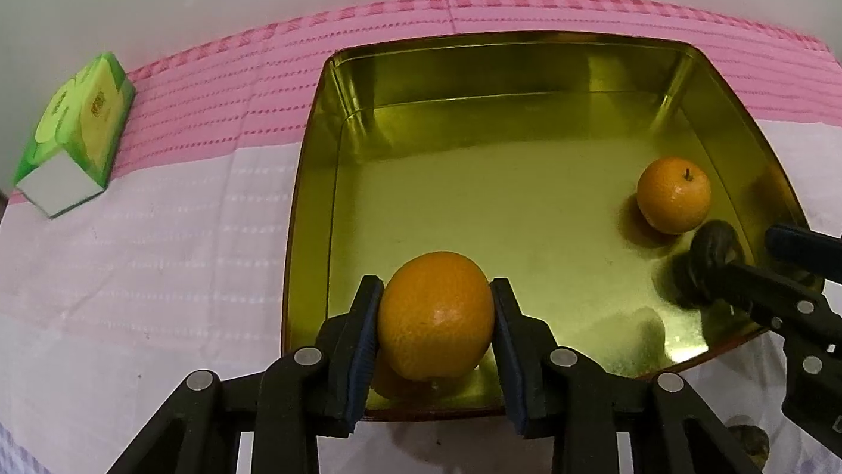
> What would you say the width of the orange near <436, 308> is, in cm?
3.3 cm
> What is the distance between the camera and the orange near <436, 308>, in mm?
94 mm
